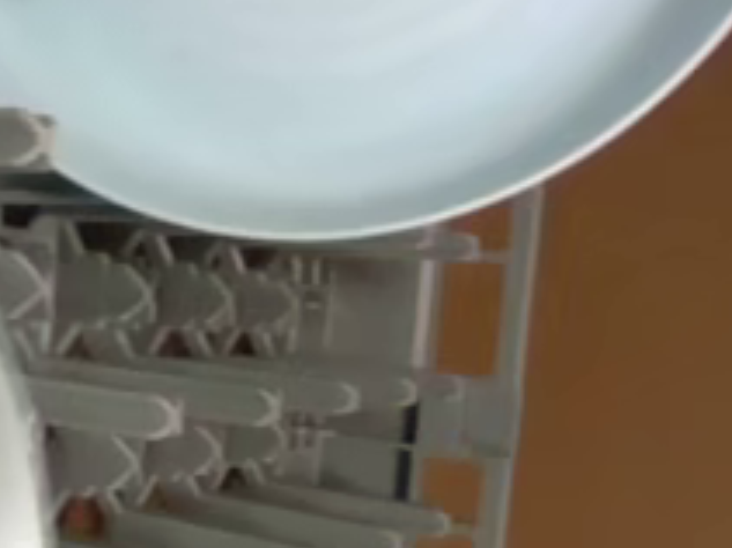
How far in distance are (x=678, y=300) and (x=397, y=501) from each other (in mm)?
198

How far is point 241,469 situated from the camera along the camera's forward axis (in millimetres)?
449

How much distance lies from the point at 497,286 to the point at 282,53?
0.28 m

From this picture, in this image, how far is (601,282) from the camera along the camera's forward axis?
61.6 cm

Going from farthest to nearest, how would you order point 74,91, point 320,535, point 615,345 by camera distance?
point 615,345, point 320,535, point 74,91

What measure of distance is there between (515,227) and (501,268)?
23mm

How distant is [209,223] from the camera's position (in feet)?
0.73

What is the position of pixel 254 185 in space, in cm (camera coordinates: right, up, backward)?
(-2.3, 1.8, -22.8)

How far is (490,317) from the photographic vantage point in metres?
0.51

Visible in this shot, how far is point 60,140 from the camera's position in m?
0.23

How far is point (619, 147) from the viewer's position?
61.7cm

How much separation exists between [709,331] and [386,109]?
0.40m

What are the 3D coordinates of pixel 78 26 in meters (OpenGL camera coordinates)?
(-0.062, 0.053, -0.240)

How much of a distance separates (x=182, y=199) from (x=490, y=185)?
0.194 ft

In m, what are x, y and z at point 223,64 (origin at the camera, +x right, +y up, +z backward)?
(-0.030, 0.044, -0.239)

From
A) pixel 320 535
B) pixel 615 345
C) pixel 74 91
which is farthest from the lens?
pixel 615 345

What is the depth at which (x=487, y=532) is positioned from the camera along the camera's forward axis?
0.49 meters

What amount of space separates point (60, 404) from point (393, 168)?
92 millimetres

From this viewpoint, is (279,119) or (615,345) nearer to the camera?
(279,119)

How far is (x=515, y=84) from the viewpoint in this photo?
0.23 m

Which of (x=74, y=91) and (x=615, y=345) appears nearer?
(x=74, y=91)

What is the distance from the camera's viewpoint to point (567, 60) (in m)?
0.23
